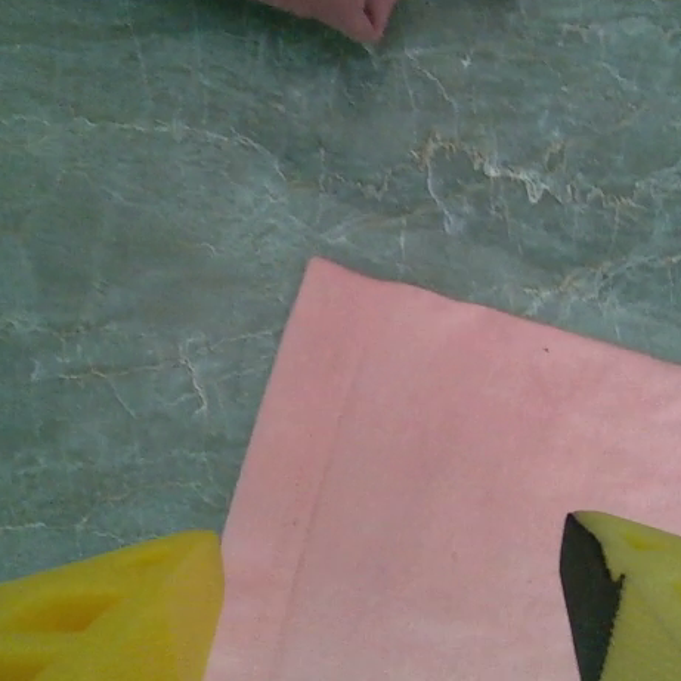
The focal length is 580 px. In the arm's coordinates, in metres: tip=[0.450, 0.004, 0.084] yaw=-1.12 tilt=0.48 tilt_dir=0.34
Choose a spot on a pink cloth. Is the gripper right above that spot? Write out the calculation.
Pink cloth: pixel (507, 473)
Spot straight below the gripper: (379, 457)
Offset right in the image ≈ 0.036 m
Offset up in the image ≈ -0.005 m
Image right, in the arm's axes = (cos(yaw), sin(yaw)) = (cos(-1.12), sin(-1.12)) = (0.436, -0.900)
Image up, in the arm's axes = (-sin(yaw), cos(yaw)) = (0.900, 0.436)
Move = offset right * image right + offset up * image up = 0.036 * (0.436, -0.900) + (-0.005) * (0.900, 0.436) = (0.011, -0.035) m
Target = tip + move = (0.450, 0.004) + (0.011, -0.035) = (0.461, -0.031) m
Distance to move = sqrt(0.011^2 + (-0.035)^2) = 0.037 m
Lined up (within 0.02 m)? 0.037 >= 0.02, so no
